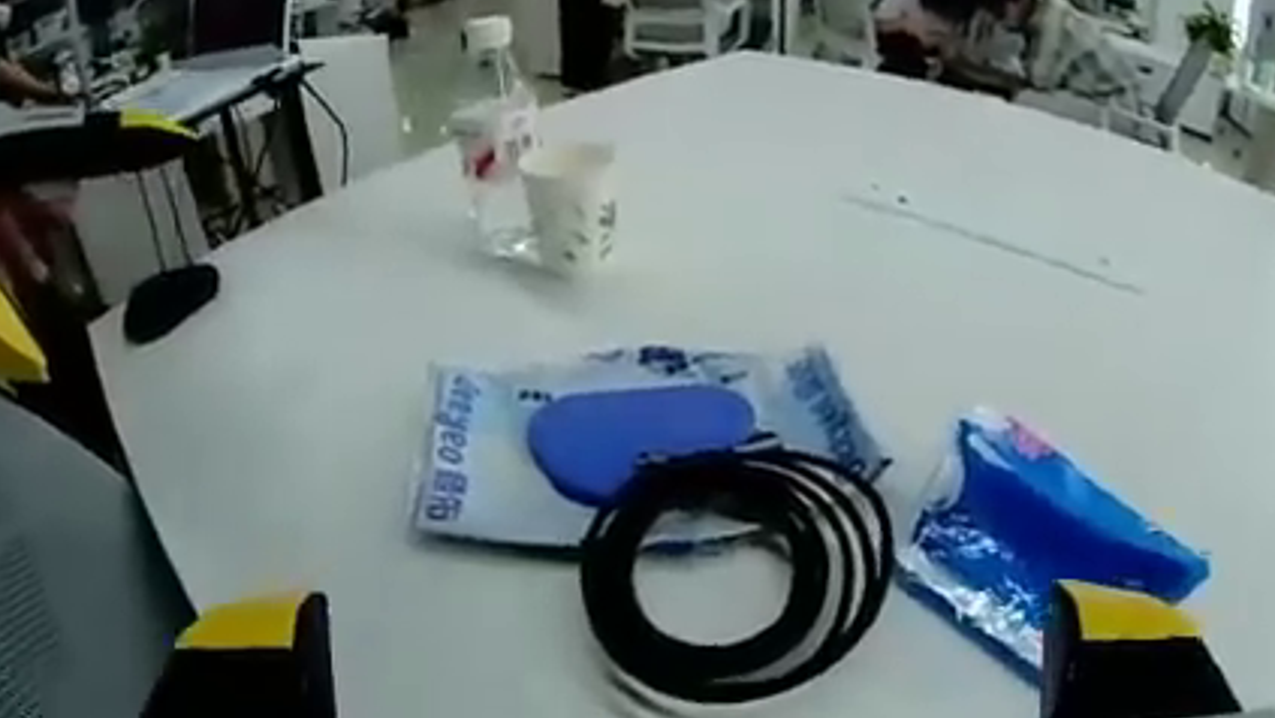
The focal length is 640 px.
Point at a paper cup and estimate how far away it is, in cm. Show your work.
Location: (565, 179)
Endpoints: (530, 211), (614, 206)
Apparent size = √((614 - 530)² + (211 - 206)²) = 84 px
Actual size ≈ 5.7 cm
Depth = focal length · actual size / apparent size = 640 · 5.7 / 84 = 43.4 cm
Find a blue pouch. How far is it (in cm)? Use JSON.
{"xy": [1014, 520], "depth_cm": 23.1}
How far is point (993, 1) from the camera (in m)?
2.02
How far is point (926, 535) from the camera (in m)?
0.25
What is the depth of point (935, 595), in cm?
23.0
